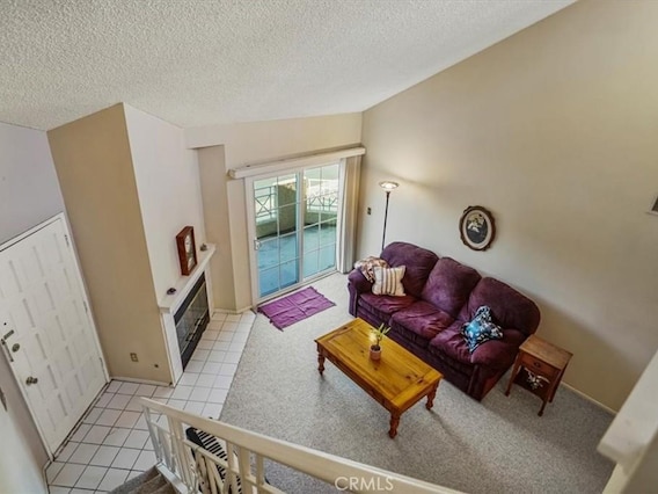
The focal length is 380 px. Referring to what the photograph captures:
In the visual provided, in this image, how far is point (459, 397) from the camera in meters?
3.80

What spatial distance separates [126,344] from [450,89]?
4.27 metres

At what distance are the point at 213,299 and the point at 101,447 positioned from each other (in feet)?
6.75

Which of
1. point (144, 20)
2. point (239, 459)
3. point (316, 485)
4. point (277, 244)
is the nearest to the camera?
point (239, 459)

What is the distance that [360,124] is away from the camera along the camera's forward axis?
5311 mm

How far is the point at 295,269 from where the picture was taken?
5475 mm

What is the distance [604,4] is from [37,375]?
5.26 metres

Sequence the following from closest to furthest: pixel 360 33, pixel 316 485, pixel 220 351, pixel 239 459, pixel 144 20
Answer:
pixel 239 459
pixel 144 20
pixel 360 33
pixel 316 485
pixel 220 351

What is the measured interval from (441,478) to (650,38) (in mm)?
3760

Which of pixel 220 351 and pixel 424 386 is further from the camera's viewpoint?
pixel 220 351

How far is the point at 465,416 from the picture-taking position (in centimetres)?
359

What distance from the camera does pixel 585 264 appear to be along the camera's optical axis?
3597 millimetres

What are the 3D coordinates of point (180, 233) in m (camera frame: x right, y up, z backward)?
(-1.49, 0.13, -3.80)

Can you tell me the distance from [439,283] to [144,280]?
10.3ft

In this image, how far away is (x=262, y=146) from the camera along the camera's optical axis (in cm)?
435

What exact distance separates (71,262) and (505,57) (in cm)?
437

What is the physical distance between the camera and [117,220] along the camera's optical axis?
3.14 metres

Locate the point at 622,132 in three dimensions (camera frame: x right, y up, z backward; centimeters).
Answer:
(242, 94, -319)

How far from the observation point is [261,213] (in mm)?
4732

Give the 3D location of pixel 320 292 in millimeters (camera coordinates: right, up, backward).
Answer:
(-126, -649, -5432)

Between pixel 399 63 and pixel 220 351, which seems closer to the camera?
pixel 399 63

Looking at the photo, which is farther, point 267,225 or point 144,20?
point 267,225

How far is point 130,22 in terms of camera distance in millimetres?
1641
